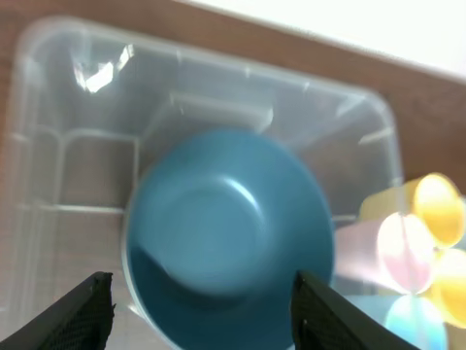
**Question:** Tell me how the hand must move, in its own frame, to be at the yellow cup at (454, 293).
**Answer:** Right: 28.2cm, then down: 19.0cm, then forward: 17.7cm.

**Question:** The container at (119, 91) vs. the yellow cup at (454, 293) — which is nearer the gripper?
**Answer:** The container.

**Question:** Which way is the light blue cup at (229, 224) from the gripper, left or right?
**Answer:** Right.

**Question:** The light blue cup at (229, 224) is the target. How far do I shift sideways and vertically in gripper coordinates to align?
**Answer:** Right: 3.4cm, then down: 10.4cm.

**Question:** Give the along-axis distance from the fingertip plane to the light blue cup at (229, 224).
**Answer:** 18.3cm.

